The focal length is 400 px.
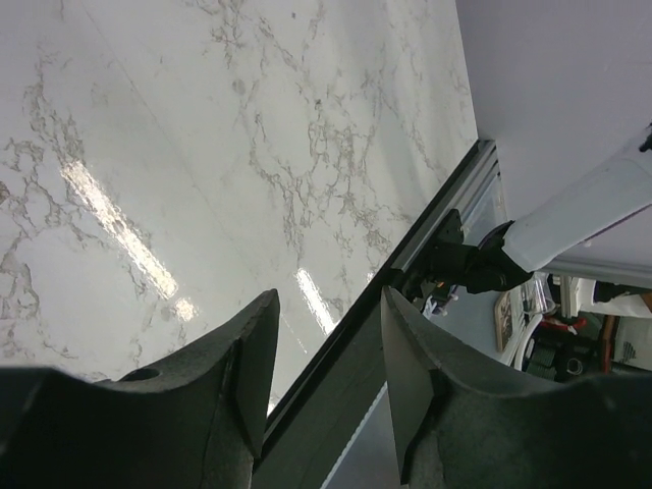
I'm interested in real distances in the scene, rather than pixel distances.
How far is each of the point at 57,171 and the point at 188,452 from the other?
25.0 cm

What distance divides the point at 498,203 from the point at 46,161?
2.567 feet

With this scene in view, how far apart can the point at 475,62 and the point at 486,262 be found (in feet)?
1.26

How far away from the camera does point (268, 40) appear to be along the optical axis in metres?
0.35

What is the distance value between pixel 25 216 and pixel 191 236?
4.31 inches

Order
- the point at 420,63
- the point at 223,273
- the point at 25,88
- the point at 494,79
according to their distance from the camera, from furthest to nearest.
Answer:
the point at 494,79, the point at 420,63, the point at 223,273, the point at 25,88

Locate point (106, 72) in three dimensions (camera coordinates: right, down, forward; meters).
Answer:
(-0.148, -0.114, 0.260)

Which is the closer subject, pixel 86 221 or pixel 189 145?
pixel 86 221

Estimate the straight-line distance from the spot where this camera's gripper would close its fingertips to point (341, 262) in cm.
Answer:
32.1

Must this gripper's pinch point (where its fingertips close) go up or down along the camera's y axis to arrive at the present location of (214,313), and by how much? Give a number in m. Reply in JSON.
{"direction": "down", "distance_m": 0.039}

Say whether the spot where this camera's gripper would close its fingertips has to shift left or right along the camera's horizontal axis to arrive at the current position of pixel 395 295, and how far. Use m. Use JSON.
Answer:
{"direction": "right", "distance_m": 0.023}

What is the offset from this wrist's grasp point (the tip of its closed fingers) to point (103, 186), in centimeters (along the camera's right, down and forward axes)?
(-15.3, -5.9, 11.8)

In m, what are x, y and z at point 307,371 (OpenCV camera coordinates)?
(-0.028, 0.140, 0.448)

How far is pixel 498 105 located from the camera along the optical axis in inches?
28.62

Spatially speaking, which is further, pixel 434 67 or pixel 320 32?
pixel 434 67

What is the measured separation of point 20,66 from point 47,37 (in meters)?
0.02

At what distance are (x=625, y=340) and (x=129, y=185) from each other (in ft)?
13.48

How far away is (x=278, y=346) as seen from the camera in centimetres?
40.9

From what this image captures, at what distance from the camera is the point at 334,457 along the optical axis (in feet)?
1.64

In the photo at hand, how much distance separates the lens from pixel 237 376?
3.37 inches

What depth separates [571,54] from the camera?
0.61 metres

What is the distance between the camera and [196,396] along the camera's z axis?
0.198 ft

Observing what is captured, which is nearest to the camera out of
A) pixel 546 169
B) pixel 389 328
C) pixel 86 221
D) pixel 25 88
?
pixel 389 328

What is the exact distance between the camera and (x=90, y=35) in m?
0.25

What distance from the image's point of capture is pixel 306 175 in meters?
0.41

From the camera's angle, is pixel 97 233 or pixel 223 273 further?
pixel 223 273

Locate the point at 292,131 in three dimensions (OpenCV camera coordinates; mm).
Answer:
(-38, -111, 388)
